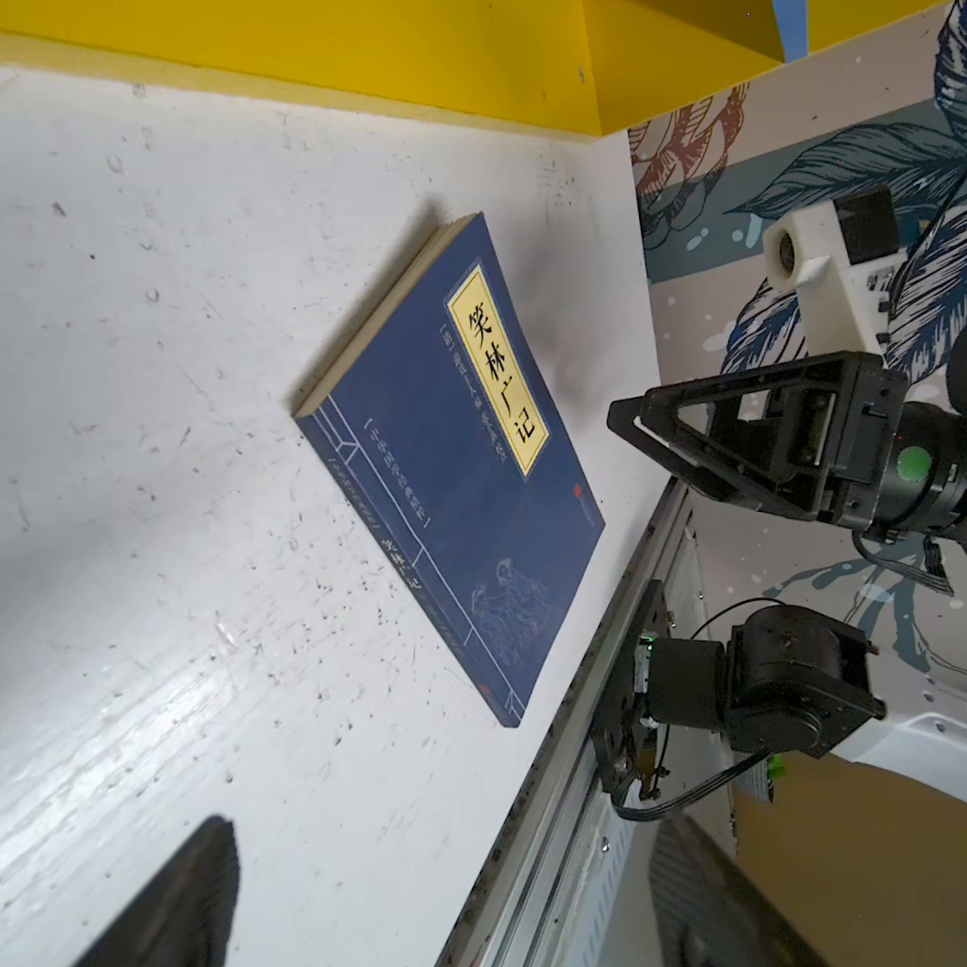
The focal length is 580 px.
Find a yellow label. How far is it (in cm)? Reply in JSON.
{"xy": [471, 308], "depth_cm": 25.2}
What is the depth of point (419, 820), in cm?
23.2
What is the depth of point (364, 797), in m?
0.206
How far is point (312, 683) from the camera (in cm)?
18.8
